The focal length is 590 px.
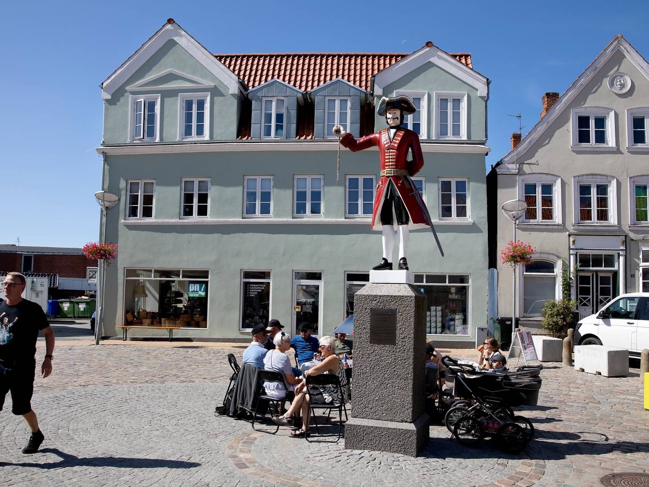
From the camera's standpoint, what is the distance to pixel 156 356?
16.2 metres

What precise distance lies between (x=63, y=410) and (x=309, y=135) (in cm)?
1430

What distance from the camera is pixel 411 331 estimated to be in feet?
22.5

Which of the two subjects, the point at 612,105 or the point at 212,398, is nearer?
the point at 212,398

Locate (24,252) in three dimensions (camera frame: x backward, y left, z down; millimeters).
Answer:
(-48931, 24865, 777)

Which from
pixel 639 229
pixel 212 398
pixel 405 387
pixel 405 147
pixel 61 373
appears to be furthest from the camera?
pixel 639 229

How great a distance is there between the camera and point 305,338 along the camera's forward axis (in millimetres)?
10845

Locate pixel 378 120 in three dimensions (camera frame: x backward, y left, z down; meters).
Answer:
(-20.92, -1.92, -4.37)

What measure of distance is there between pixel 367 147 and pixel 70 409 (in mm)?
5888

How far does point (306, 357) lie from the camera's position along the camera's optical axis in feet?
34.7

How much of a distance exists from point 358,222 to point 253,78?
7.35 m

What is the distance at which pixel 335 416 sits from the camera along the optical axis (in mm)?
9062

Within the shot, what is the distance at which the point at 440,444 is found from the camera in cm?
722

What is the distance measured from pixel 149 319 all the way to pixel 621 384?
15655mm

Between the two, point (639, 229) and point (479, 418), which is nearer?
point (479, 418)

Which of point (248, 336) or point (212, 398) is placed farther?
point (248, 336)

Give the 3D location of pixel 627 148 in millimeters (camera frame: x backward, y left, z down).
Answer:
(-20725, -10718, -3360)

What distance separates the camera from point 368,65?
22.9 metres

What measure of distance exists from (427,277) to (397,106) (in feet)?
41.8

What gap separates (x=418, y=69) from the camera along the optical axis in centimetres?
2091

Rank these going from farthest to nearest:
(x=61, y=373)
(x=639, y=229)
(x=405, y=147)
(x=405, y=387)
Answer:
(x=639, y=229)
(x=61, y=373)
(x=405, y=147)
(x=405, y=387)

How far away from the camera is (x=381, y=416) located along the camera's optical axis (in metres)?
6.87

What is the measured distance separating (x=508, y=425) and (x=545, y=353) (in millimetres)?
9560
